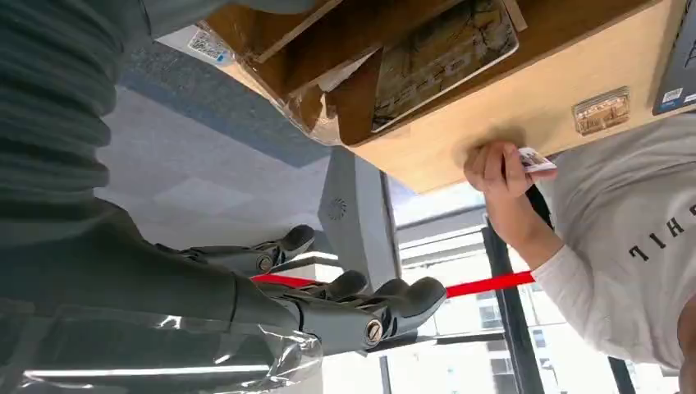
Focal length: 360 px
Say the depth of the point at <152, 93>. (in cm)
144.7
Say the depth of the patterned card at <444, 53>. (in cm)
12.8
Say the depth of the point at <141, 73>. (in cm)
134.3
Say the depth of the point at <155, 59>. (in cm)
128.6
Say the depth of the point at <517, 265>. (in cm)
339.0
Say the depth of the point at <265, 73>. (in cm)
16.5
